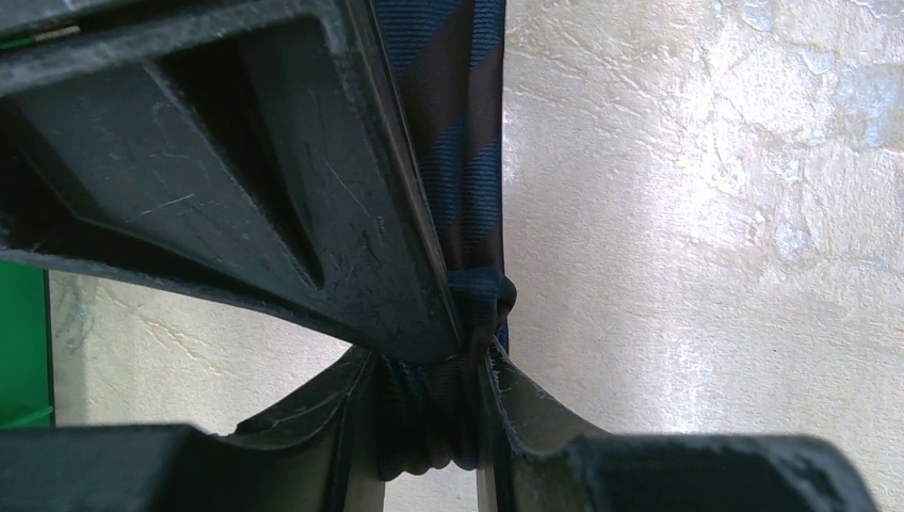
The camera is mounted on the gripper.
Relative to the end effector, the green compartment organizer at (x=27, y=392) falls on the left.
